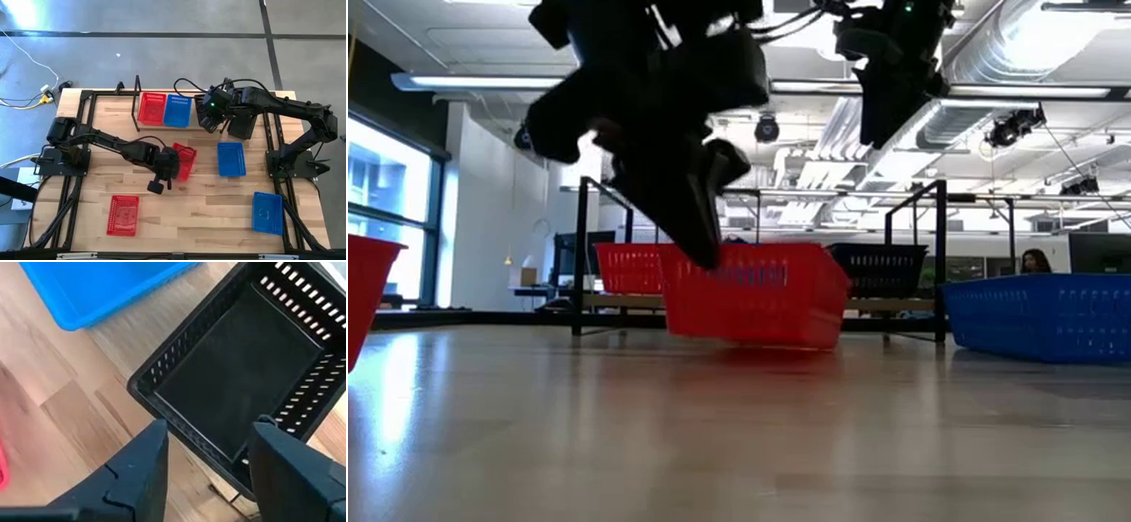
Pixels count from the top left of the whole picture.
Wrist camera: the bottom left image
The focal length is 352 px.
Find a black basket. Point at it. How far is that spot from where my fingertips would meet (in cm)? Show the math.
Where the fingertips would meet: at (210, 433), depth ≈ 10.9 cm
Black basket: at (257, 362), depth ≈ 30.2 cm
Forward = object depth - fingertip depth = 30.2 - 10.9 = 19.3 cm
Right of the fingertips ≈ 5.9 cm
Down from the fingertips ≈ -2.8 cm
Total distance = √(forward² + right² + down²) = √(19.3² + 5.9² + (-2.8)²) = 20.4 cm
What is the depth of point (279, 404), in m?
0.30
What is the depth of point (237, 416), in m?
0.29
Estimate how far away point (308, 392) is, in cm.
28.2
